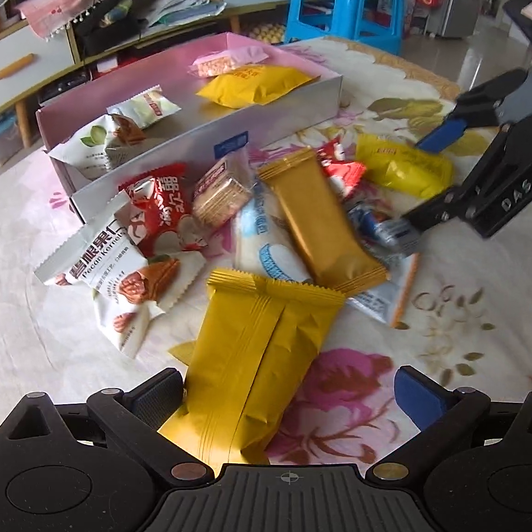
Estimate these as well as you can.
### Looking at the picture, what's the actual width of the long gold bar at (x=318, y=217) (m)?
Roughly 0.036 m

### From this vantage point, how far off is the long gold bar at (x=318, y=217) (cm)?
Roughly 19.9 cm

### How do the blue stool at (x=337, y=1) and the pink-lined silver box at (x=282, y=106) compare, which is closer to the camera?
The pink-lined silver box

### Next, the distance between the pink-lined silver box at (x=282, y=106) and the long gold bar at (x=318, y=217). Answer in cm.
Roughly 11.6 cm

